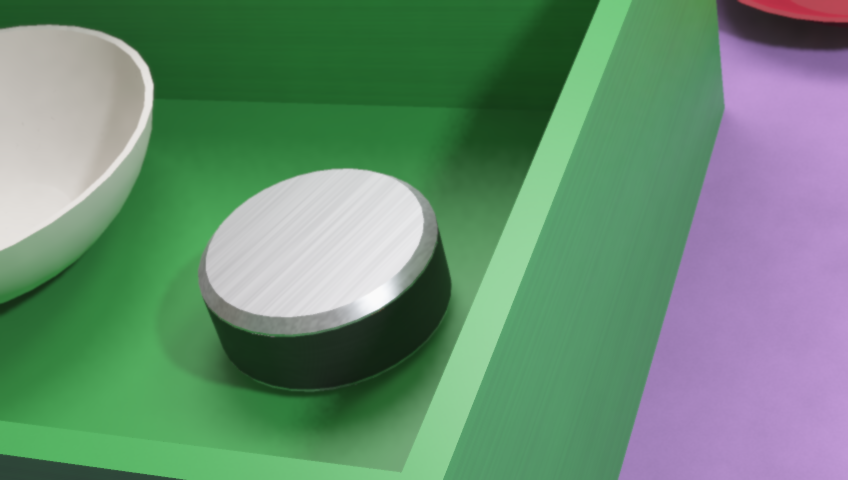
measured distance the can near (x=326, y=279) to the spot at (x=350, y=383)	0.036 m
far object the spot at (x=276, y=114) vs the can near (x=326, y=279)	The spot at (x=276, y=114)
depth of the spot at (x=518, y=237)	0.354 m
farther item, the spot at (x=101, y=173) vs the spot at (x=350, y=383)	The spot at (x=101, y=173)
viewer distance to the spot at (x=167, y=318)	0.542 m
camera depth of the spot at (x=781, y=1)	0.611 m
